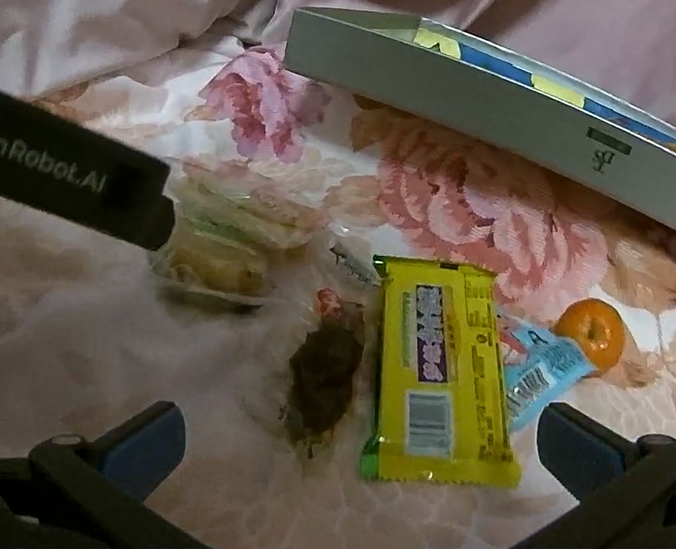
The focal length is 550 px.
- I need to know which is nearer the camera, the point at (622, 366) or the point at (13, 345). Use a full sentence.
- Measured from the camera, the closer of the point at (622, 366) and the point at (13, 345) is the point at (13, 345).
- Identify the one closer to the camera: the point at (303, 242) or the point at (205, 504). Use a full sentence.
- From the camera's viewpoint, the closer of the point at (303, 242) and the point at (205, 504) is the point at (205, 504).
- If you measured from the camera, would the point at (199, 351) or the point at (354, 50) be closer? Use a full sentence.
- Looking at the point at (199, 351) and the point at (354, 50), the camera sits closer to the point at (199, 351).
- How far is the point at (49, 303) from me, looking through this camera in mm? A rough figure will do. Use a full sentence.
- In this image, the depth of the point at (49, 303) is roughly 189 millimetres.
